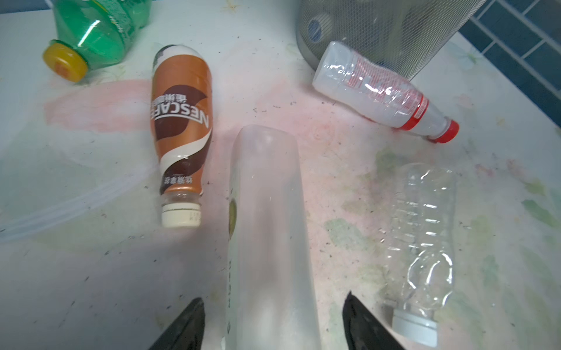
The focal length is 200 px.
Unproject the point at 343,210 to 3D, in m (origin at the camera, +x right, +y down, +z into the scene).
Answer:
(0.081, 0.021, 0.227)

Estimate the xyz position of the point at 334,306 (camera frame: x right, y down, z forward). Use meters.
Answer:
(0.059, 0.103, 0.189)

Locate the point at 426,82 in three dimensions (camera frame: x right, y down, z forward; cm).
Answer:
(26.8, -17.8, 34.4)

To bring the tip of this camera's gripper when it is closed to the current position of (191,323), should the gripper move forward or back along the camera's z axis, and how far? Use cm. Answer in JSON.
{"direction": "back", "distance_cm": 1.8}

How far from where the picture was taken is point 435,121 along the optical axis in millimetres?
263

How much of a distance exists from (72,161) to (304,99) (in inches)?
10.96

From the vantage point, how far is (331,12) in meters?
0.25

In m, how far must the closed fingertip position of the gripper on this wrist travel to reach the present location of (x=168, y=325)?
0.12

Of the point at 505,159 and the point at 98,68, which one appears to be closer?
the point at 98,68

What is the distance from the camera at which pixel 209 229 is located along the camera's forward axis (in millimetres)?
197

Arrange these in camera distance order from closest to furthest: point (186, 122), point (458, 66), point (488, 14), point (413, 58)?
1. point (186, 122)
2. point (413, 58)
3. point (458, 66)
4. point (488, 14)

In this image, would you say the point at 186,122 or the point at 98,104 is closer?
the point at 186,122

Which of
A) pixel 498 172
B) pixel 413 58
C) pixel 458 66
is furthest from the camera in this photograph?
pixel 458 66

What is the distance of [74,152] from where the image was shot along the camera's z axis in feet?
0.67

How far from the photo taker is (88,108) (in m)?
0.23

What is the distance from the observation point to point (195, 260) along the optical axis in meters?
0.18

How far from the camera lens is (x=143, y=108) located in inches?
9.32

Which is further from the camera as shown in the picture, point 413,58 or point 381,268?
point 413,58

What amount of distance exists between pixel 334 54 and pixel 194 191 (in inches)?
8.33

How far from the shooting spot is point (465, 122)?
0.32 meters

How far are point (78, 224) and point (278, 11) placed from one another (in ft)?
1.36

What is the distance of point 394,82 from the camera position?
23.8cm

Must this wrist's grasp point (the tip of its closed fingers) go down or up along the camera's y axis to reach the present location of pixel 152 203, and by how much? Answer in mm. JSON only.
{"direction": "up", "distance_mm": 40}

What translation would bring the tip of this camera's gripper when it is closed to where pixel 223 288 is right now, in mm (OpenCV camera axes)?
(-45, 33, 86)

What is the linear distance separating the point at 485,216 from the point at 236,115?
34.6 centimetres

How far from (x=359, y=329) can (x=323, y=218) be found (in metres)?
0.15

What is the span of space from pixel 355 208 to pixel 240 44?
0.934 ft
